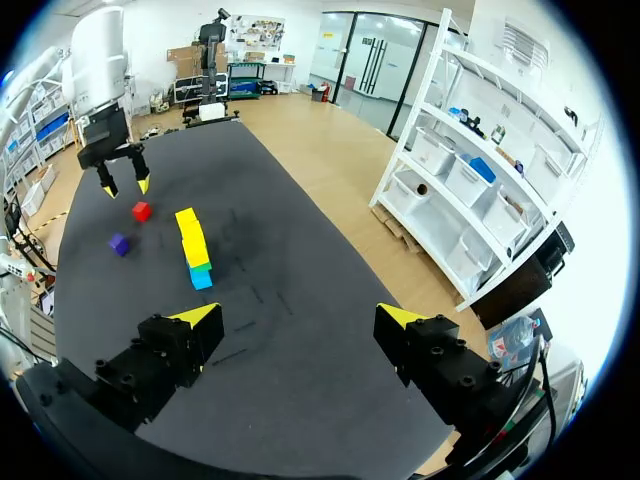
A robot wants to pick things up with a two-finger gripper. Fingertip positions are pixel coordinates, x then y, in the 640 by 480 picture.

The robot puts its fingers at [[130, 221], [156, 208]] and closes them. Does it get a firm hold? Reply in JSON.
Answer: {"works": true}

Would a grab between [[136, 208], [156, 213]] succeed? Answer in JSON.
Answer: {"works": true}

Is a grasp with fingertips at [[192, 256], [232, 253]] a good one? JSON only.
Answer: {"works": false, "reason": "finger_hits_object"}

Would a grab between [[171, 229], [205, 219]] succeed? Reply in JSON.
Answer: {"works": true}

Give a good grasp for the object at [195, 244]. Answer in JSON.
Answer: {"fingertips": [[180, 248], [211, 239]]}

